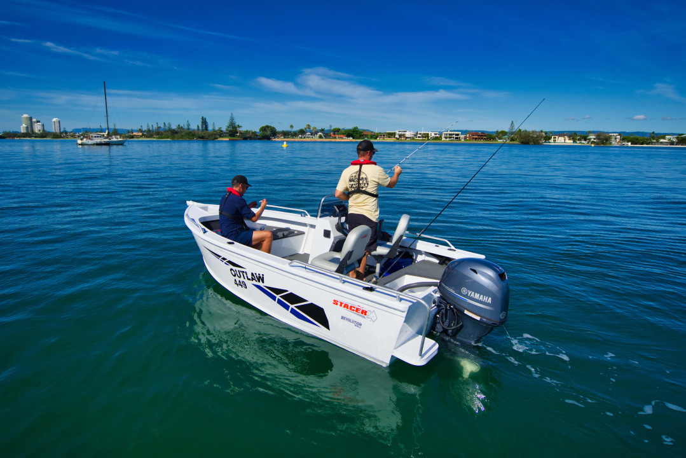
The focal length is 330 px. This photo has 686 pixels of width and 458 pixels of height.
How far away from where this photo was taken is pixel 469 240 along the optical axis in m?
8.70

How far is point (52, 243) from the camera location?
25.7 ft

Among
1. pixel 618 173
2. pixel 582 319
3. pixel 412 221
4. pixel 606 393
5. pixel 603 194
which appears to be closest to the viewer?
pixel 606 393

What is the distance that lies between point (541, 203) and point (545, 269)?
25.2ft

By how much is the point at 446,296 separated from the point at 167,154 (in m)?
43.2

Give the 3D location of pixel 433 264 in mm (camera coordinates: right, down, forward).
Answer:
(1299, 504, 4758)

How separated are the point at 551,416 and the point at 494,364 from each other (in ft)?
2.67

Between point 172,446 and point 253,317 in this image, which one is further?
point 253,317

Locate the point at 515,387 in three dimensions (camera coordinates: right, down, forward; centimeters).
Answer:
(196, 179, 377)

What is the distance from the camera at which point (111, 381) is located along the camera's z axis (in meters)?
3.77

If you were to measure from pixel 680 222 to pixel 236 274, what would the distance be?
1360 cm

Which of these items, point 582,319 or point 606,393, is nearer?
point 606,393

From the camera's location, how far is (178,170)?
23016 millimetres

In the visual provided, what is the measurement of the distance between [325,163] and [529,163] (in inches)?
856

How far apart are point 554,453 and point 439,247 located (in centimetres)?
274

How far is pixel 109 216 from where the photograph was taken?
33.9ft

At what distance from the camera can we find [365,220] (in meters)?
4.32

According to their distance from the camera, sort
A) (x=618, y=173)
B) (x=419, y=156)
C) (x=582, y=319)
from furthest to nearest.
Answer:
(x=419, y=156), (x=618, y=173), (x=582, y=319)

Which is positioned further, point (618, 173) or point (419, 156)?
point (419, 156)

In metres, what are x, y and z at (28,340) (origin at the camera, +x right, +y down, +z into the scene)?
(-4.16, 1.47, 4.41)

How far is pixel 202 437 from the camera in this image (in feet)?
10.2

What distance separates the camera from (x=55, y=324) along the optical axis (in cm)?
477

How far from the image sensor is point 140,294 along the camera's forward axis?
5.67m
